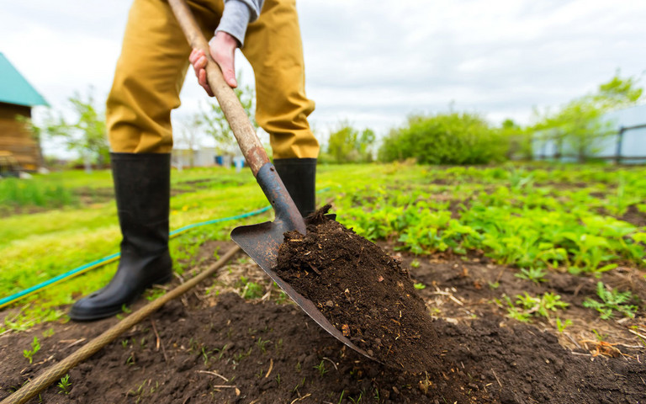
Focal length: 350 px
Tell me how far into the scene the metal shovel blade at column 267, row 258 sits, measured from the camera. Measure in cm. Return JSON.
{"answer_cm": 54.1}
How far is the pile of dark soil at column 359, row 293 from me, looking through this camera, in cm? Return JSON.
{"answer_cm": 49.7}
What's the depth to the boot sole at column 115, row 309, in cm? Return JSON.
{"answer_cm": 73.4}
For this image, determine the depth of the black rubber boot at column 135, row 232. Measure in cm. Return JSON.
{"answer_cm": 78.3}
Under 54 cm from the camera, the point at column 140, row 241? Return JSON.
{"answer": false}
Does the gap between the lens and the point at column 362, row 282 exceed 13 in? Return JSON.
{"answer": true}
